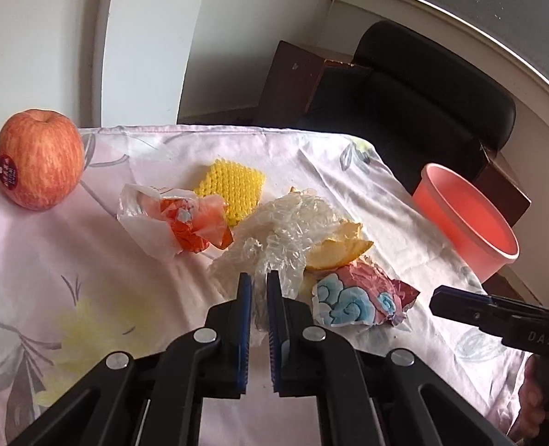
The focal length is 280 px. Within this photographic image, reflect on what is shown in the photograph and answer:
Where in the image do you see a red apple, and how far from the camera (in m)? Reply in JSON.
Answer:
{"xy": [38, 160], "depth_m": 0.143}

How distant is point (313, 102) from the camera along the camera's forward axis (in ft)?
2.769

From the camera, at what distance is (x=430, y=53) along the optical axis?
0.949m

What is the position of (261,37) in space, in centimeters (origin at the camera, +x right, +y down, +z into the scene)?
(-5.1, -87.5, 113.8)

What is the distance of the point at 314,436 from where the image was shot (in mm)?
135

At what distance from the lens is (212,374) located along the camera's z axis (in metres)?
0.068

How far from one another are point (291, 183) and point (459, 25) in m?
1.319

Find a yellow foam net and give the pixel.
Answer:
[232,183]

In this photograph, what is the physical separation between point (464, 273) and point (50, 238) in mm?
422

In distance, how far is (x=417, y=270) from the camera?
0.279 meters

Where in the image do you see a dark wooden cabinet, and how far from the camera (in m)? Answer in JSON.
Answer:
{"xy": [299, 81], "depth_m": 0.805}

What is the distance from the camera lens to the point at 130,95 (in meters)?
0.660

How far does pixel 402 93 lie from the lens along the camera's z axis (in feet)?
3.376

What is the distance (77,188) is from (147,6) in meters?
0.599

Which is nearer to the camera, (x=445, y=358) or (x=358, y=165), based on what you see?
(x=445, y=358)

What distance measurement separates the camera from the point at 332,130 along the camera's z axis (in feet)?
2.697

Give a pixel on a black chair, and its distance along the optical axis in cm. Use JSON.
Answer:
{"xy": [423, 100], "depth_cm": 100.5}

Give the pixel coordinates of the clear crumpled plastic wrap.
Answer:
(285, 229)

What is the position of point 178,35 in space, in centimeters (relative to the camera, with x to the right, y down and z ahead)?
(-26.0, -51.8, 63.0)

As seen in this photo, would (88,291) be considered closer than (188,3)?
Yes

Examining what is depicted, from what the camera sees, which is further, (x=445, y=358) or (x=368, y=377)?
(x=445, y=358)

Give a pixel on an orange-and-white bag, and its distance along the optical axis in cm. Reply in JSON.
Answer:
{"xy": [179, 220], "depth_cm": 17.0}

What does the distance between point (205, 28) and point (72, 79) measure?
57.6 cm
